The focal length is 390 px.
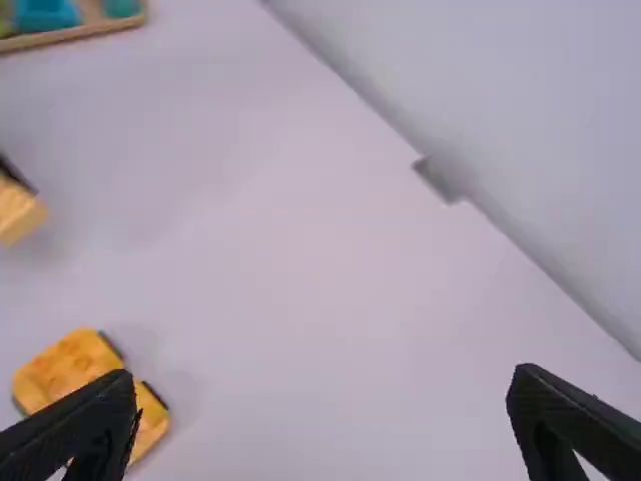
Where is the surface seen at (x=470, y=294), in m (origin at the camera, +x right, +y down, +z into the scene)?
(0.152, 0.050, 0.401)

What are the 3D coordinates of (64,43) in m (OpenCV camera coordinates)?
(-0.279, -0.219, 0.422)

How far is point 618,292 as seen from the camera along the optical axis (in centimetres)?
41.4

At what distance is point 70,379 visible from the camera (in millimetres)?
247

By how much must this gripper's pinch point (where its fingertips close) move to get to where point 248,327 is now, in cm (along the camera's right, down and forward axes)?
(-6.1, 3.3, 23.0)

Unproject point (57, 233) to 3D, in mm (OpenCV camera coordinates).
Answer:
(-217, -9, 320)

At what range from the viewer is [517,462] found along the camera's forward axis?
32.6 centimetres

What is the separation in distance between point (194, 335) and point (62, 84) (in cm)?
29.7

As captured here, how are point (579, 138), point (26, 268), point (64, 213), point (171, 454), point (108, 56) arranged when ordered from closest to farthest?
point (171, 454) < point (26, 268) < point (64, 213) < point (579, 138) < point (108, 56)

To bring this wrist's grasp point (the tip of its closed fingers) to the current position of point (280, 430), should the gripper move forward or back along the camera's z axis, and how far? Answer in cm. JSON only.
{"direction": "forward", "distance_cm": 19.8}

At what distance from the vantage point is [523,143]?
408mm

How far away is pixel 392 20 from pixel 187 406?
44.2 cm

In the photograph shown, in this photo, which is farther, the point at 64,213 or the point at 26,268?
the point at 64,213

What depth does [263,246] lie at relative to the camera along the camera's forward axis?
1.200 feet

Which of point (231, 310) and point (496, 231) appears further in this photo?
point (496, 231)

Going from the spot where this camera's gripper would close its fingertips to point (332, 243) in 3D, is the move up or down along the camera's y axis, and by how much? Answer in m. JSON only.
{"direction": "up", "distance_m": 0.037}

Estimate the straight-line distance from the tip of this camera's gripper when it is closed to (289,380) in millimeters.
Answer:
231

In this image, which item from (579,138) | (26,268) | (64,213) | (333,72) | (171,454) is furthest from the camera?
(333,72)

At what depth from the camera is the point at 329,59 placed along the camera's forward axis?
1.763ft

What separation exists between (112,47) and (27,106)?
121 mm

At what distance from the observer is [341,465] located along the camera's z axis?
0.291m

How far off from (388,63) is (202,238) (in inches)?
12.22

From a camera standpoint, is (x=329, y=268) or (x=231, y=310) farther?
(x=329, y=268)

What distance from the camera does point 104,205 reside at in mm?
343

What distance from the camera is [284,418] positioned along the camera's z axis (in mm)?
298

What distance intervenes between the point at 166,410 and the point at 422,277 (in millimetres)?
257
